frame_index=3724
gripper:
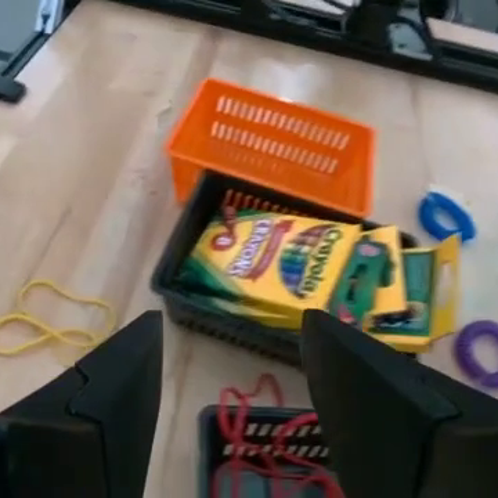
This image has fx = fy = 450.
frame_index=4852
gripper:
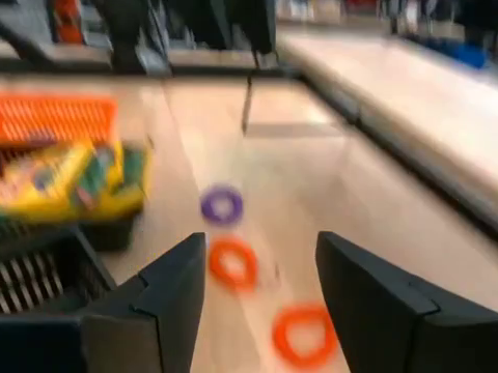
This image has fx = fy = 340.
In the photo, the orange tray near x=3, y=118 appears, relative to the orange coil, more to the left.
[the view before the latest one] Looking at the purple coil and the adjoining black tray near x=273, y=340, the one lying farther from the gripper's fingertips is the purple coil.
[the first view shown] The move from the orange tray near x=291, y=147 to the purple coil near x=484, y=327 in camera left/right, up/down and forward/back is 5.0 inches to the right, 5.9 inches down and 2.9 inches back.
